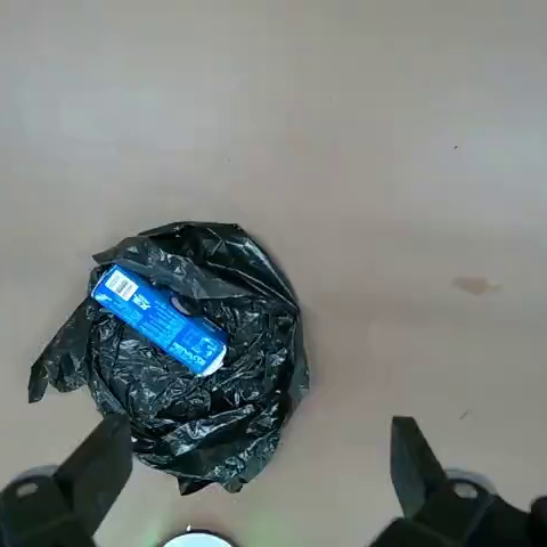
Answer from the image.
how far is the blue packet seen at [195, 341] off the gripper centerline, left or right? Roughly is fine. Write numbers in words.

left by twelve centimetres

